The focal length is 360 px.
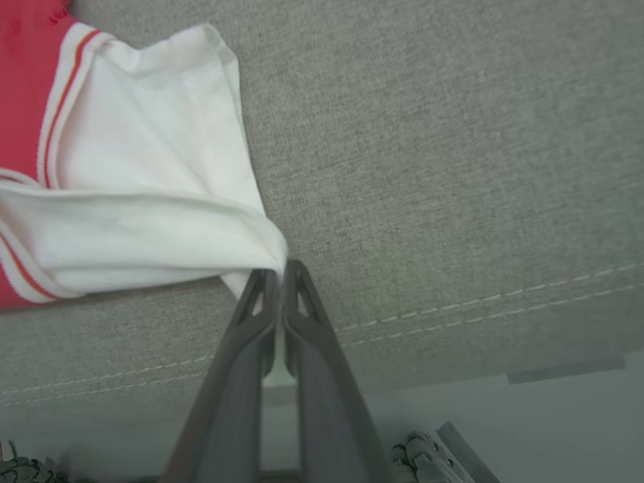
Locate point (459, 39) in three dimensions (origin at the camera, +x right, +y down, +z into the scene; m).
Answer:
(0.046, -0.068, 0.126)

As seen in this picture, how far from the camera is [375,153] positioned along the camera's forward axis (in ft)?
0.43

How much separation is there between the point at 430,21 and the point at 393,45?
0.046ft

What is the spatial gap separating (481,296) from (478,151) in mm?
49

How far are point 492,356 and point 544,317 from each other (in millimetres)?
21

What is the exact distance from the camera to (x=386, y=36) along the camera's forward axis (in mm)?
127

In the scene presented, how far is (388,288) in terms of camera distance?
0.13 meters

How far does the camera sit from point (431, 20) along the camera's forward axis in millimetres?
126

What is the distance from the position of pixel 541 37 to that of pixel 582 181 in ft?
0.16

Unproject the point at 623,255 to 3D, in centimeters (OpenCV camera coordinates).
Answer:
(9.7, 0.5, 12.8)

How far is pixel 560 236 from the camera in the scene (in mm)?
129

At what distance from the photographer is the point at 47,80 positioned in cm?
13.7

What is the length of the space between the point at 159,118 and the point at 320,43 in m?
0.07

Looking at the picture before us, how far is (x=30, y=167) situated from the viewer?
136 millimetres

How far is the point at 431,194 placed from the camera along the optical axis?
0.428 ft

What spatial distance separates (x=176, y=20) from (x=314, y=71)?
60 millimetres

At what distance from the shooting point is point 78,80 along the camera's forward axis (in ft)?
0.45

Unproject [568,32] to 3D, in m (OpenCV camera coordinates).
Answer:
(0.079, -0.067, 0.123)
